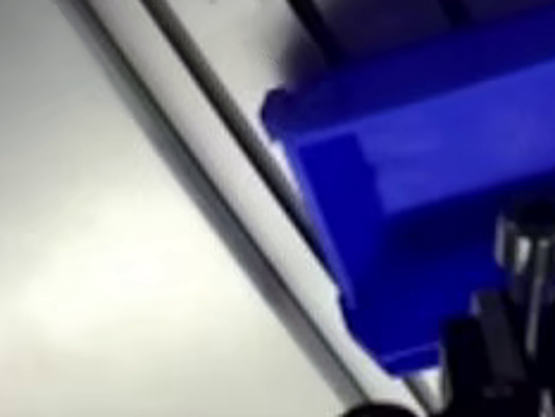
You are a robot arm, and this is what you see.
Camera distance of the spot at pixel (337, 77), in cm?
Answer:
34.5 cm
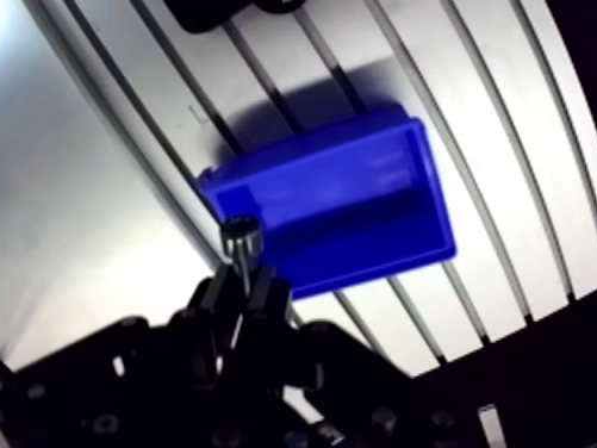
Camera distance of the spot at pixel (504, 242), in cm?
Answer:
37.5 cm
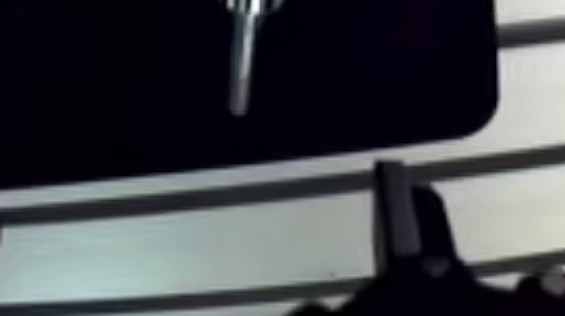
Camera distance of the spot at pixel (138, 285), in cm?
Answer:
32.0 cm
